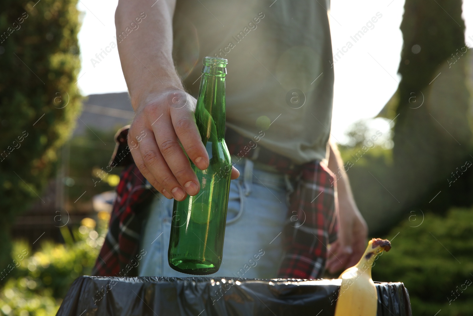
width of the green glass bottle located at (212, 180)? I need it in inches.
2.6 in
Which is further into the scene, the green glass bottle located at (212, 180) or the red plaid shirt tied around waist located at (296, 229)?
the red plaid shirt tied around waist
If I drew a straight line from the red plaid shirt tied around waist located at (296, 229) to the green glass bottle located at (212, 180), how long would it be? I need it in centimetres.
18.6 cm
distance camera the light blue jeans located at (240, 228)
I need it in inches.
31.8 in
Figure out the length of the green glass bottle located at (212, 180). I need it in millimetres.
261 mm
